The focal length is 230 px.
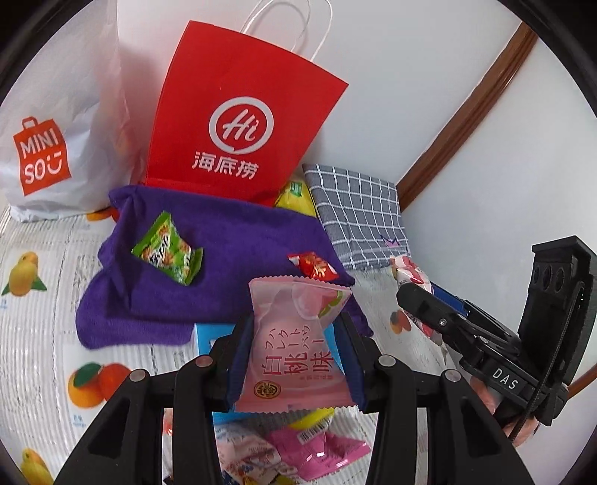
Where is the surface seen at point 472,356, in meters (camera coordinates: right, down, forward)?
(0.095, 0.052, 0.086)

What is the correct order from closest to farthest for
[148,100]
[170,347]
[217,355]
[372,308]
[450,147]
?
[217,355]
[170,347]
[148,100]
[372,308]
[450,147]

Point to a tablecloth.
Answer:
[44,329]

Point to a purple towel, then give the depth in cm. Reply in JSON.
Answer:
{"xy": [209, 261], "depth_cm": 29.3}

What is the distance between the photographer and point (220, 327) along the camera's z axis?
191mm

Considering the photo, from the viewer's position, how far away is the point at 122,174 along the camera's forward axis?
0.237 meters

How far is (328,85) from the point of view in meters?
0.238

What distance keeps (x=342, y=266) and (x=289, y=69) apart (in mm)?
305

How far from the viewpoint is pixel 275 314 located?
0.381ft

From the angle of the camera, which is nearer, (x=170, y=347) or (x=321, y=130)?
(x=170, y=347)

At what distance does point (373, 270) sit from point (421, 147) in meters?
0.424

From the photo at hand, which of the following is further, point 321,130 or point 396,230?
point 396,230

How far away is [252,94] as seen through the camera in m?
0.221

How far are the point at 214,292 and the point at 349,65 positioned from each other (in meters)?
0.452

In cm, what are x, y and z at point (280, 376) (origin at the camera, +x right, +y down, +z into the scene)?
(-0.6, 5.4, 9.6)

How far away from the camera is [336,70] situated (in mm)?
312

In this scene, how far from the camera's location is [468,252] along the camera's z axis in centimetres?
52.8

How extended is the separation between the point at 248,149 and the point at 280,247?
0.541 feet

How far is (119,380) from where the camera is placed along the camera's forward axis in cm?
15.0
